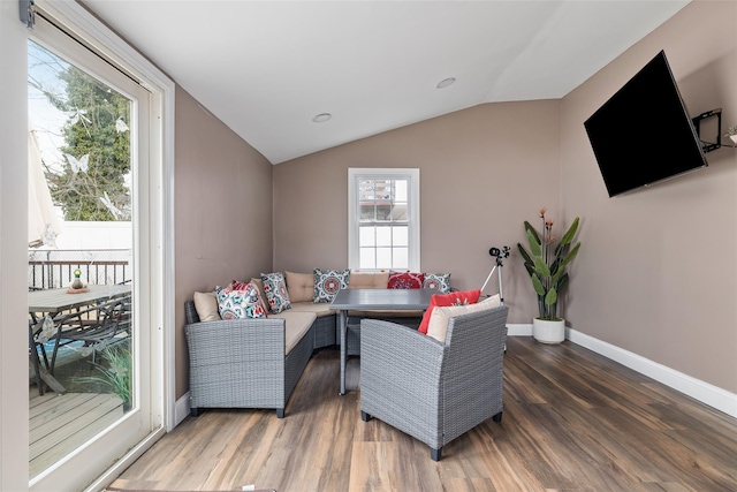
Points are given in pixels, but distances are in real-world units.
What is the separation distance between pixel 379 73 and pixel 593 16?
5.88ft

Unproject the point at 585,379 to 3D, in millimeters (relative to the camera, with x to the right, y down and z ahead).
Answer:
(1890, 1163, 3064)

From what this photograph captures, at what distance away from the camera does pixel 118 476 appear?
176cm

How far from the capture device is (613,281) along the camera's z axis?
365cm

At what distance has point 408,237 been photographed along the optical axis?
4.70 meters

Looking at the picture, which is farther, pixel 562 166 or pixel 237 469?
pixel 562 166

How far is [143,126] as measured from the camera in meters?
2.09

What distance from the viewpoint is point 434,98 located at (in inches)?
154

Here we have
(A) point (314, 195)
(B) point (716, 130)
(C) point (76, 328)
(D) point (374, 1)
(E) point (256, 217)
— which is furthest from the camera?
(A) point (314, 195)

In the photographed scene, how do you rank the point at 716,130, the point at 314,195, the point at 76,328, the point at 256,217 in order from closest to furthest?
1. the point at 76,328
2. the point at 716,130
3. the point at 256,217
4. the point at 314,195

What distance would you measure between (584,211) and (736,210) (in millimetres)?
1662

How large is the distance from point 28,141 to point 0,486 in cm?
126

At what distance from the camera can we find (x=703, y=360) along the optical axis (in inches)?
105

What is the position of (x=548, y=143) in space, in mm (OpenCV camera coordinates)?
(2354, -1339, 4598)

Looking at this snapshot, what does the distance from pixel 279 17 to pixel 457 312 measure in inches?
75.0

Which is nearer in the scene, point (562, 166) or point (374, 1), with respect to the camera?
point (374, 1)

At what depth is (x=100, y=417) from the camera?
1.81m

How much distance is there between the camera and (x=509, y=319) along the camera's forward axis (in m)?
4.62

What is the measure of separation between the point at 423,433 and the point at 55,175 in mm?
2189

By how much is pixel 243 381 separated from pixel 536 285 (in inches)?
134

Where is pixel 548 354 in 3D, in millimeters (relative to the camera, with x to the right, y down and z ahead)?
(1938, 1164, 3785)

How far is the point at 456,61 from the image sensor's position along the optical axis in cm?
310

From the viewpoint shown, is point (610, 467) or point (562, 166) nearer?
point (610, 467)
